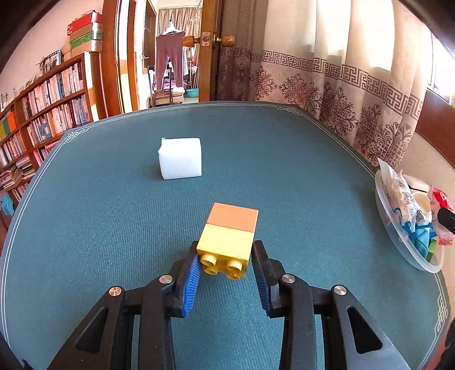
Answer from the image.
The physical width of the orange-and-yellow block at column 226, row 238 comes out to 0.03 metres.
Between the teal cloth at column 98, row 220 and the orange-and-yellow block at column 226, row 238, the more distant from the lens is the teal cloth.
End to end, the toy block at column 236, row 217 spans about 0.03 metres.
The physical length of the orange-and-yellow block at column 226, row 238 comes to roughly 0.05 metres.
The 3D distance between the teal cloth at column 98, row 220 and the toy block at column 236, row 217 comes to 0.17 metres.
